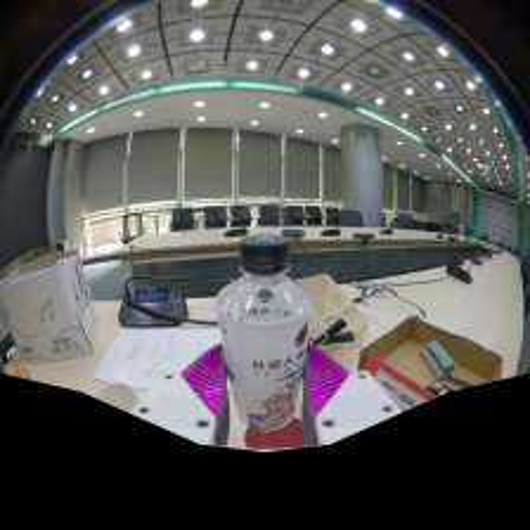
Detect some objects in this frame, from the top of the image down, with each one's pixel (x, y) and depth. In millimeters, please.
1. black office chair: [240, 214]; 4965 mm
2. black office chair: [214, 214]; 4590 mm
3. black office chair: [294, 214]; 5521 mm
4. black office chair: [313, 214]; 5929 mm
5. black office chair: [332, 214]; 6139 mm
6. black office chair: [268, 216]; 5082 mm
7. black office chair: [348, 218]; 3384 mm
8. black office chair: [183, 218]; 4191 mm
9. black office chair: [401, 221]; 3347 mm
10. white paper sheet: [136, 358]; 341 mm

